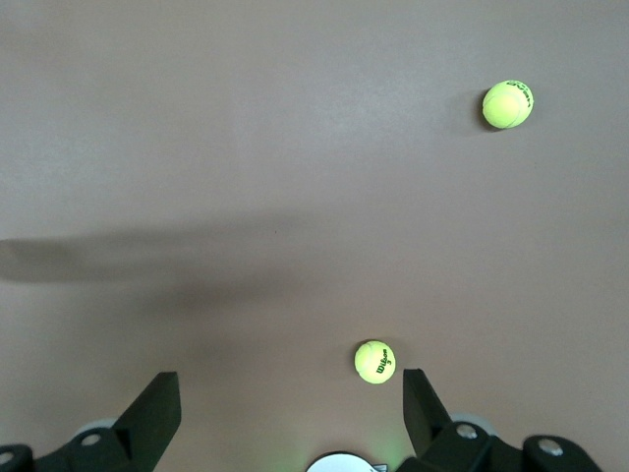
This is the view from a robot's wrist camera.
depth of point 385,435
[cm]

71.4 cm

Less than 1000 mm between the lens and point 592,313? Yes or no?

Yes

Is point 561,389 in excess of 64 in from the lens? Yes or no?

No

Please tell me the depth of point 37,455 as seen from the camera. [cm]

72.2 cm

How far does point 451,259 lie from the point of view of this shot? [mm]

640 mm

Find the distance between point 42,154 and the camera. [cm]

60.1 cm

